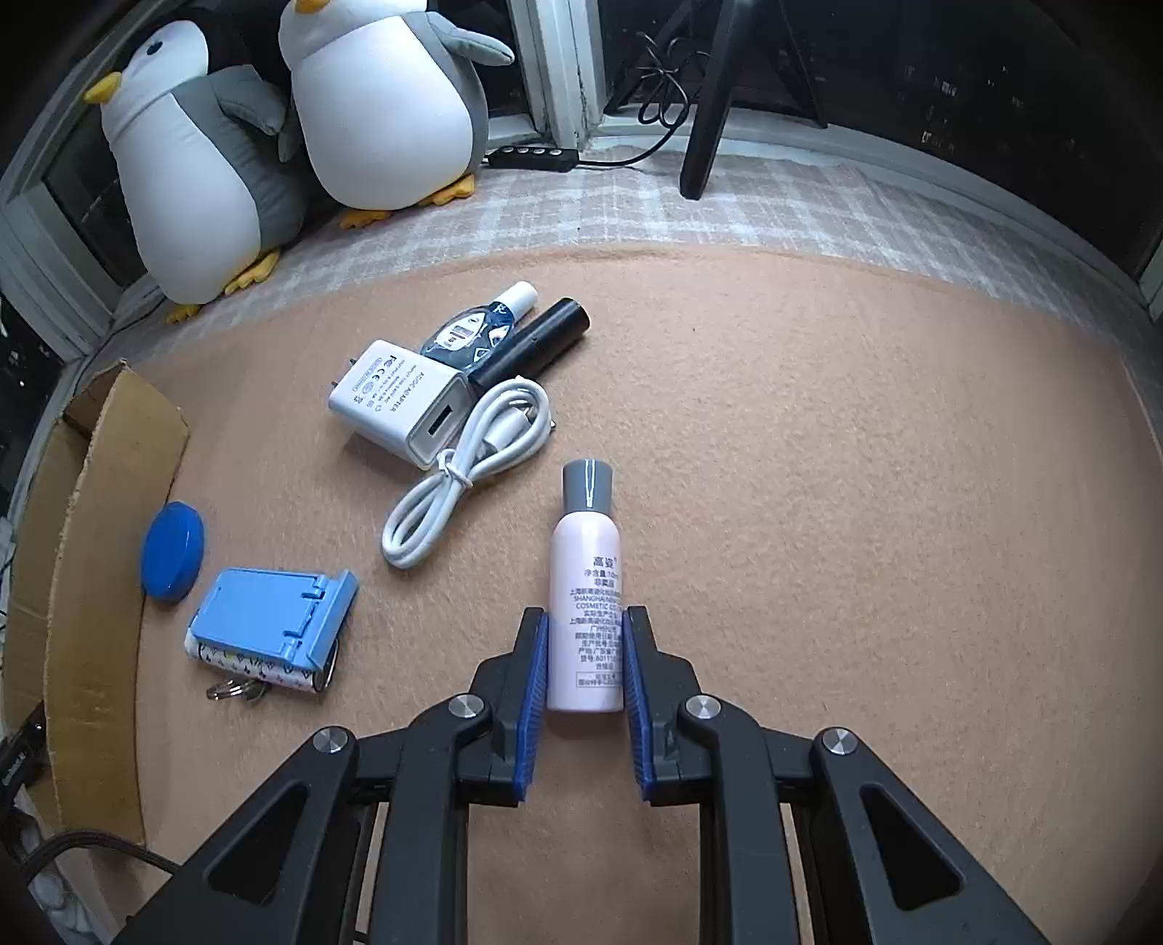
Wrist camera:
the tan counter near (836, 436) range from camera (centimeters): 14.5
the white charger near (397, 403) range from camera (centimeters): 14.2
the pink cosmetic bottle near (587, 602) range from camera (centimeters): 10.9
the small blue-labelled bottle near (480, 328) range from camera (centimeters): 16.0
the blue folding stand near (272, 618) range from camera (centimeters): 12.6
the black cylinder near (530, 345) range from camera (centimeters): 15.8
